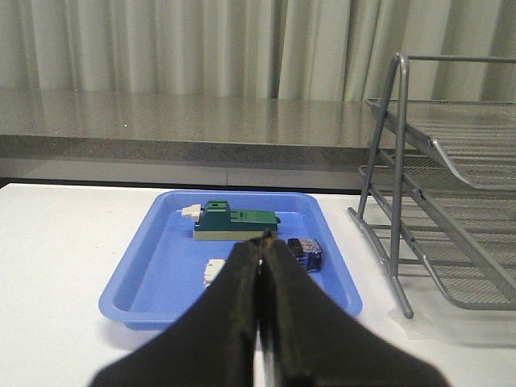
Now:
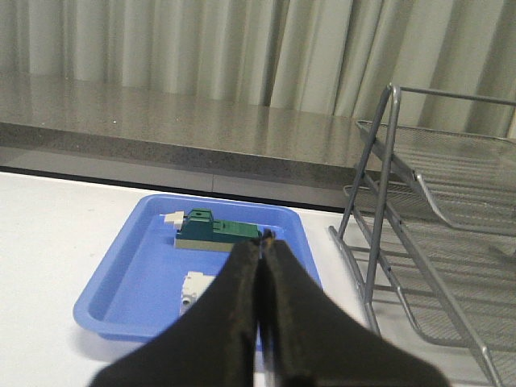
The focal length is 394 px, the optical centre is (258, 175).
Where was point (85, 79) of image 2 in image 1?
[94, 89]
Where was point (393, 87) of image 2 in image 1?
[400, 57]
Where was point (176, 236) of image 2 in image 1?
[195, 228]
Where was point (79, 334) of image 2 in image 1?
[106, 326]
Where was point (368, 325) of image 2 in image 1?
[396, 299]
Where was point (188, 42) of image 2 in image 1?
[191, 43]
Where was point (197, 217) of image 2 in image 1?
[214, 208]
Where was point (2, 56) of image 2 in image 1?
[12, 74]
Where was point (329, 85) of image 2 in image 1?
[336, 72]
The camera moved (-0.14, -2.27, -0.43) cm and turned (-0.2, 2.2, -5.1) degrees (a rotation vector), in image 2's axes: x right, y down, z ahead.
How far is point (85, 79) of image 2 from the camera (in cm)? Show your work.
Match in image 1: (94, 89)
Lens distortion: small
With the camera's turn undone = (94, 89) rotated by (0.2, -2.2, 5.1) degrees = (84, 71)
Parallax in y = 71 - 79 = -8 px, too small to triangulate
Depth by eye ≈ 128.3 cm
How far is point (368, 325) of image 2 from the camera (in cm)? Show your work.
Match in image 1: (396, 299)
Lens distortion: small
With the camera's turn undone = (396, 299) rotated by (0.2, -2.2, 5.1) degrees = (368, 307)
Parallax in y = 307 - 325 = -18 px
Pixels from centre = 307 - 175 = 132 px
Depth = (focal length · move down - pixels from centre · move ahead) / parallax = (394 · (-2.27) - 132 · (-0.43)) / (-18) = (-894.38 - (-56.76)) / (-18) = -837.62 / (-18) = 46.5 cm
